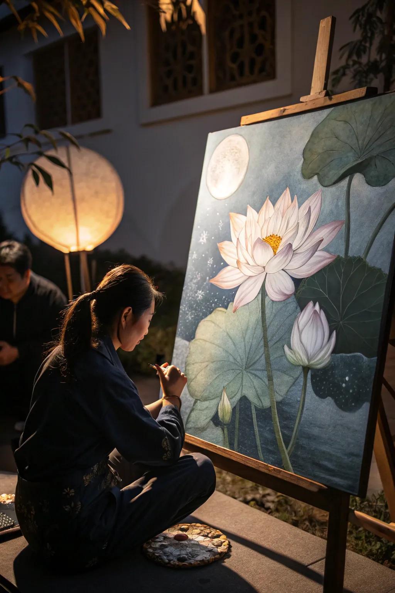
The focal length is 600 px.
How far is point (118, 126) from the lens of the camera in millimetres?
5547

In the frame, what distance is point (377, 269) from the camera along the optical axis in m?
1.68

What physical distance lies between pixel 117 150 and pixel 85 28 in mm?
1132

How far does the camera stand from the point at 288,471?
179cm

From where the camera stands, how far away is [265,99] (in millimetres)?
3996

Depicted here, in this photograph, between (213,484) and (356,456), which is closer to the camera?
(356,456)

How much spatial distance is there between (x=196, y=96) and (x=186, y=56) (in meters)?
0.32

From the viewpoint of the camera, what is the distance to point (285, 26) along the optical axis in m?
3.72

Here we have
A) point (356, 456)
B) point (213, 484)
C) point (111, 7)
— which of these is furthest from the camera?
point (111, 7)

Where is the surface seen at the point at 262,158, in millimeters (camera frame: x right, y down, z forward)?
(230, -486, 2121)

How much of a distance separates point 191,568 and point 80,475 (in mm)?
536

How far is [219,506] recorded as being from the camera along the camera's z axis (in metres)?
2.59

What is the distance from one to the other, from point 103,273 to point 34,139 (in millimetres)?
3951

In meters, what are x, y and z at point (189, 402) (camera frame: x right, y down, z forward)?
(-0.03, 0.38, 2.17)

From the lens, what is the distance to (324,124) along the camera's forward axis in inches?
76.2

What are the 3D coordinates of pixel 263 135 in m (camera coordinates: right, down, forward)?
(0.23, -0.57, 2.14)

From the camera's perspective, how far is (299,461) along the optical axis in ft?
5.81

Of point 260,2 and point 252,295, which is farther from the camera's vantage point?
point 260,2

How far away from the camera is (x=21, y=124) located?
252 inches

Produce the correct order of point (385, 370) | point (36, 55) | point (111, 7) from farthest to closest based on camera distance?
point (36, 55) → point (385, 370) → point (111, 7)

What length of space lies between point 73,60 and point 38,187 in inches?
111

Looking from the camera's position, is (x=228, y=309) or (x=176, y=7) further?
(x=176, y=7)

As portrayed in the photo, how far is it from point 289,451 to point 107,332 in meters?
0.66
